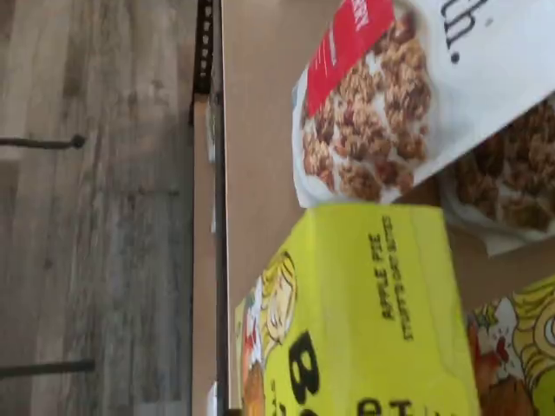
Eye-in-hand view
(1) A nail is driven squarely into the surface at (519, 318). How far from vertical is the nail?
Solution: 87 deg
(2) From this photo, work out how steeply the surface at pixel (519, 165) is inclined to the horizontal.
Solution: 82 deg
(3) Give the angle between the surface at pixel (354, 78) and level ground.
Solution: 75 deg
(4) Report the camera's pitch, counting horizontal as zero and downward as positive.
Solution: 63 deg
